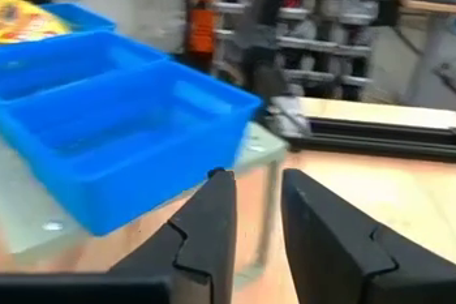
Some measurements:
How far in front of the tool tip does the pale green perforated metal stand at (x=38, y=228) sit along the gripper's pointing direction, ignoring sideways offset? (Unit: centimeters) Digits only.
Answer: 12.7
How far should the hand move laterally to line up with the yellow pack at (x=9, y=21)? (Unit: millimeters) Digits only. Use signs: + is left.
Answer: +230
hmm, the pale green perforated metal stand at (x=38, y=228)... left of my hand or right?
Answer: left
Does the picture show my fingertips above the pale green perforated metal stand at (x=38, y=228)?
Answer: yes
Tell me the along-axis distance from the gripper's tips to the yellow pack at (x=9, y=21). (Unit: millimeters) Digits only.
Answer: 354
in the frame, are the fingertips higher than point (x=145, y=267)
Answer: yes
